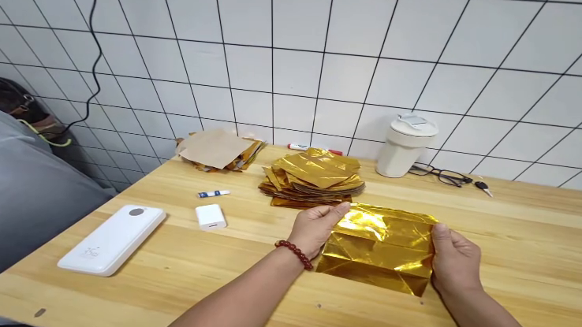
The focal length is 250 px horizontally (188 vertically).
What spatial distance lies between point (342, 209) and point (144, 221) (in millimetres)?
298

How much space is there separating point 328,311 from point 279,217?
0.215 meters

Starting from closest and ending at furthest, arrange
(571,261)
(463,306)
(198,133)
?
(463,306) < (571,261) < (198,133)

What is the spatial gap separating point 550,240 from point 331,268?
1.326 feet

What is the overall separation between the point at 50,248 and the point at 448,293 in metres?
0.569

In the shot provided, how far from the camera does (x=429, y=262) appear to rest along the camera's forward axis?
310 mm

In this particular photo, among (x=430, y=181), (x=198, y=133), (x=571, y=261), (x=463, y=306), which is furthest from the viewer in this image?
(x=198, y=133)

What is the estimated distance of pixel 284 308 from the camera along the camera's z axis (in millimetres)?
265

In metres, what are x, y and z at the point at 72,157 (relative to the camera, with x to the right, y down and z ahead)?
(-0.834, -0.020, 1.006)

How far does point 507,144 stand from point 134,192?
2.539 feet

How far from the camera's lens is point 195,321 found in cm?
20.1

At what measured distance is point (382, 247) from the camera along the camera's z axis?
319 mm

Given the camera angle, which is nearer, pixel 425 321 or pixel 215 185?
pixel 425 321

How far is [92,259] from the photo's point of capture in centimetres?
30.2

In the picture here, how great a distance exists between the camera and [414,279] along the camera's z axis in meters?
0.299

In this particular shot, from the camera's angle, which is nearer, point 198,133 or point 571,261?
point 571,261

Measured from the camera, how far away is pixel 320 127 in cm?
63.6

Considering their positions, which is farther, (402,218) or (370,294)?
(402,218)

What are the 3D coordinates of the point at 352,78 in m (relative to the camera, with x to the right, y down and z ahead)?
(0.121, -0.208, 0.555)

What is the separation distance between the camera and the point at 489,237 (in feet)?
1.345

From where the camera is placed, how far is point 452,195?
51.1 centimetres

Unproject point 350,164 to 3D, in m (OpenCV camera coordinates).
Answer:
(0.133, 0.005, 0.571)

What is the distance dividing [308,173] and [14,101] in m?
0.863
